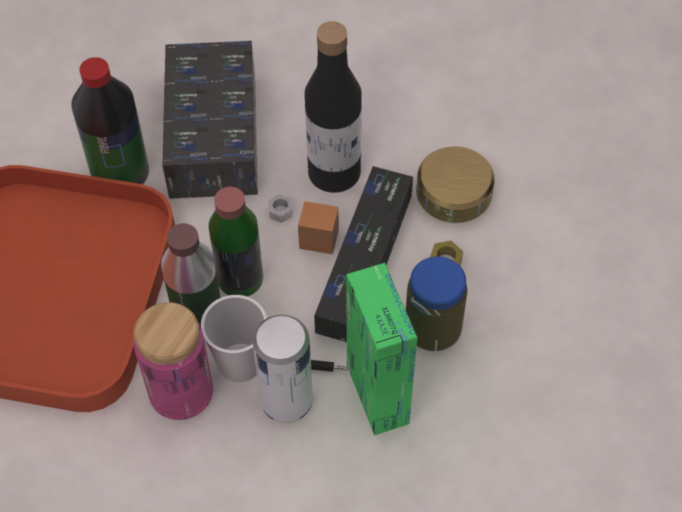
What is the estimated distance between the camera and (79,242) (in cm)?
142.5

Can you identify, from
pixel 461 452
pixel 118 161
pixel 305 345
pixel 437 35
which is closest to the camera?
pixel 305 345

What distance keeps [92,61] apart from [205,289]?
0.264 metres

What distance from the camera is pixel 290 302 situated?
1386 millimetres

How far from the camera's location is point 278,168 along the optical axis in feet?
4.854

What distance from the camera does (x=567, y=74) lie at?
1551mm

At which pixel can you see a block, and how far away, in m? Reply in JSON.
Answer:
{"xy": [318, 227], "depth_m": 1.382}

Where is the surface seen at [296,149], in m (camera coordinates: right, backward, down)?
(-0.051, -1.494, -0.122)

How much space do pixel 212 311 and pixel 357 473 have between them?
0.215 metres

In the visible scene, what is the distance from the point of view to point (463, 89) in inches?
60.59

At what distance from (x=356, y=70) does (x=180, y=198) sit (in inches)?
10.68

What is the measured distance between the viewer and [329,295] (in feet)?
4.415

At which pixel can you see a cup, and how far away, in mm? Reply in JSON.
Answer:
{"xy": [233, 333], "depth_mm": 1340}

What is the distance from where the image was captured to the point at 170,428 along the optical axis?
1.309 meters

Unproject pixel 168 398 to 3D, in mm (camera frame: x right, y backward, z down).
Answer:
(-167, -1267, 138)

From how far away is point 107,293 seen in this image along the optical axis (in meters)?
1.390

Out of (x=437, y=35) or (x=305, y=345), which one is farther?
(x=437, y=35)

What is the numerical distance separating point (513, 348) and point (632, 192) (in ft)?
0.807

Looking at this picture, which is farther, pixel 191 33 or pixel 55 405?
pixel 191 33
